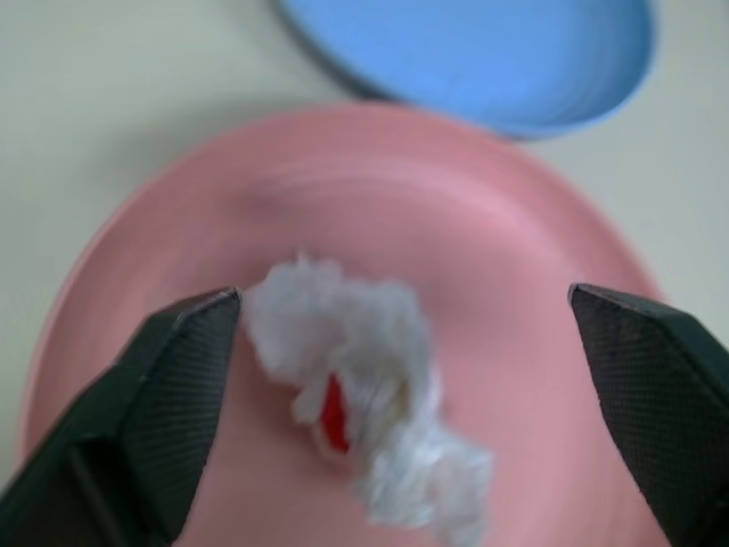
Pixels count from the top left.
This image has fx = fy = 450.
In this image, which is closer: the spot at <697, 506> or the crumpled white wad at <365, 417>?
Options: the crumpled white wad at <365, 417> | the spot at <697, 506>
the spot at <697, 506>

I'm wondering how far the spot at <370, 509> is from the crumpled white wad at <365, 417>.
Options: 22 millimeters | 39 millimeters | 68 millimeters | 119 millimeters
22 millimeters

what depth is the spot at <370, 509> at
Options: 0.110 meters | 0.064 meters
0.110 meters

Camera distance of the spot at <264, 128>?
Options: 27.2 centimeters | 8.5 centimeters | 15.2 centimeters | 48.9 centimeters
15.2 centimeters

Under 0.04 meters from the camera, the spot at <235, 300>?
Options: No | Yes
No

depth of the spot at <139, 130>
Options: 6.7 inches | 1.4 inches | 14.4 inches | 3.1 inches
6.7 inches

